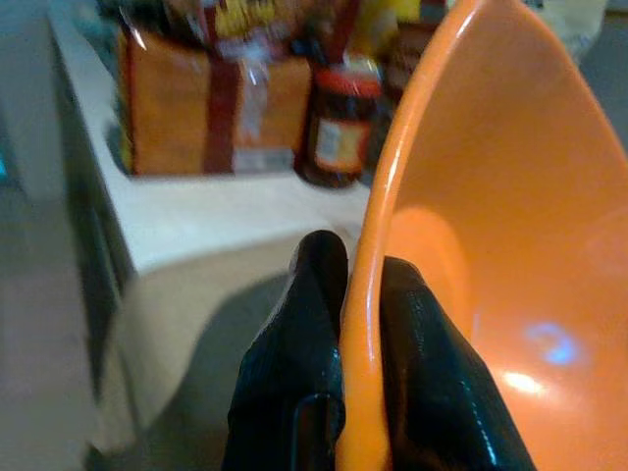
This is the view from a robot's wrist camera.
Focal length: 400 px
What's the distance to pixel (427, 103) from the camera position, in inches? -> Around 3.0in
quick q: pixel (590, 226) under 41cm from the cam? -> Yes
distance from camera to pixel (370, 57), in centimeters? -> Around 43.6cm
